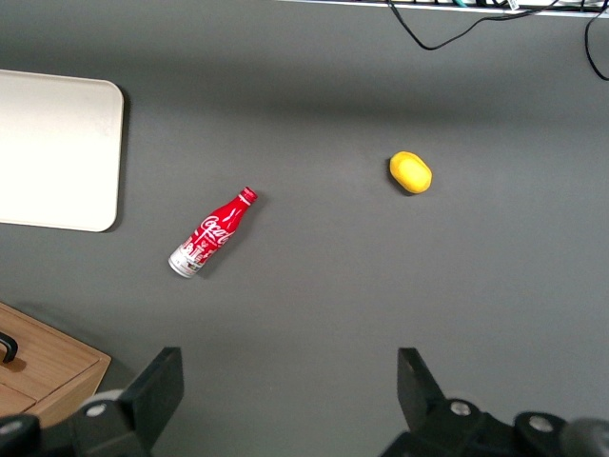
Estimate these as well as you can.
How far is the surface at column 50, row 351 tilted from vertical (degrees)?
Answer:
3
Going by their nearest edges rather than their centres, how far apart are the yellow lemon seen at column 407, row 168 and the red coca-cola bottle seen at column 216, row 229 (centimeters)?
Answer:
23.4
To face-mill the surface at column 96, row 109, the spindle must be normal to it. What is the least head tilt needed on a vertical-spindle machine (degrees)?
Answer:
1
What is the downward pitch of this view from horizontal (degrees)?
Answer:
86
